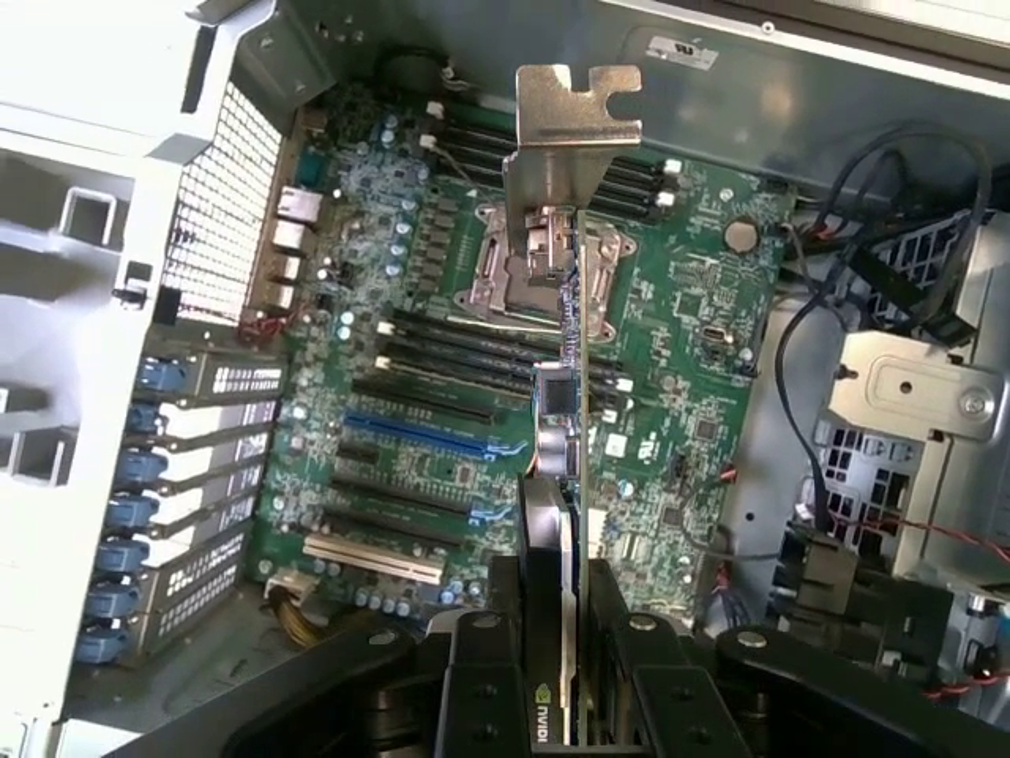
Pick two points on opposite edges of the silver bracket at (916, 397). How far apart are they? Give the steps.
Physical span ≈ 4.7 cm
Edges: (907, 437), (930, 345)
Span in the image = √((930 - 907)² + (437 - 345)²) = 95 px
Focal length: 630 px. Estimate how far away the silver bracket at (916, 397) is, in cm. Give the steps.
Depth = focal length · physical span / span in the image = 630 · 4.7 / 95 = 31.2 cm
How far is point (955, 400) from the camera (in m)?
0.311
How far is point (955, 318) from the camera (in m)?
0.309
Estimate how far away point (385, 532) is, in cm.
38.9
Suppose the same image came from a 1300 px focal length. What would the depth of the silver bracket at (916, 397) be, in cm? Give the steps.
Depth = focal length · physical span / span in the image = 1300 · 4.7 / 95 = 64.3 cm
